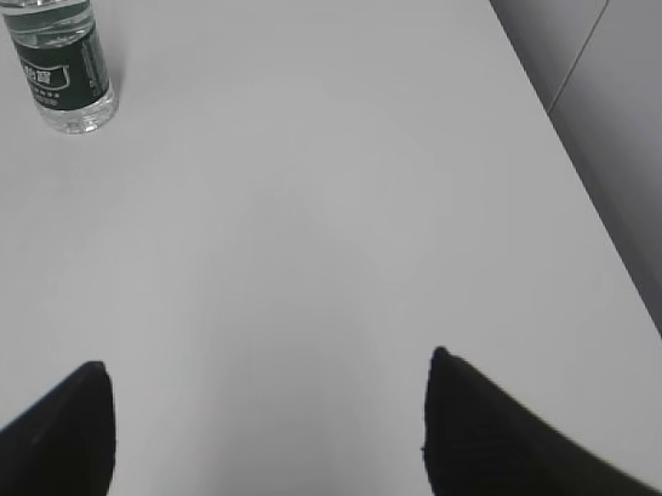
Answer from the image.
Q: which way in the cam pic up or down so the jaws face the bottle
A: Looks like up.
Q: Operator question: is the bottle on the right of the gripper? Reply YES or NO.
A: NO
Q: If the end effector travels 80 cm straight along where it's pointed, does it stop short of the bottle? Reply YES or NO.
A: NO
